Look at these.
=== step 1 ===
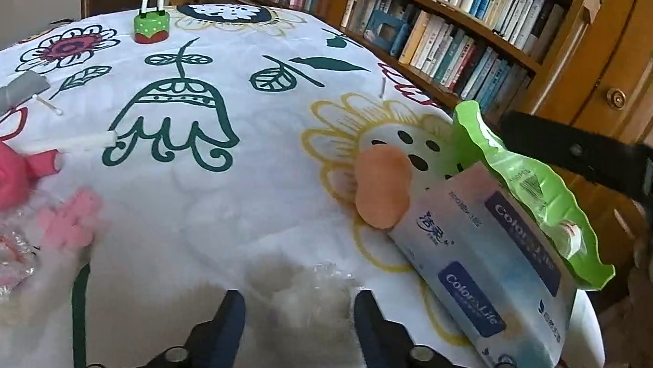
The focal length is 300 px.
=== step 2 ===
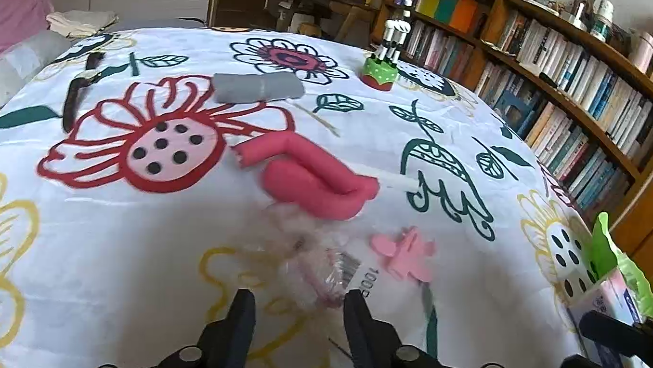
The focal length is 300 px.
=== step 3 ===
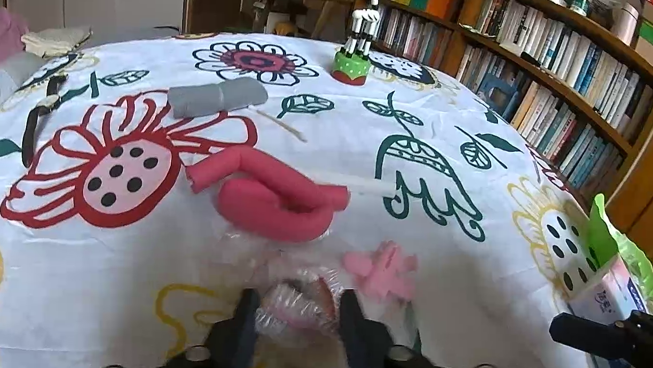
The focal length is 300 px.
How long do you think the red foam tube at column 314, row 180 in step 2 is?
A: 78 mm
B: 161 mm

A

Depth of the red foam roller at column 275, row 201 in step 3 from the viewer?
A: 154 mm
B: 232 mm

A

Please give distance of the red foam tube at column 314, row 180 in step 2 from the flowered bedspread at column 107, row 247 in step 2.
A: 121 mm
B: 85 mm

A

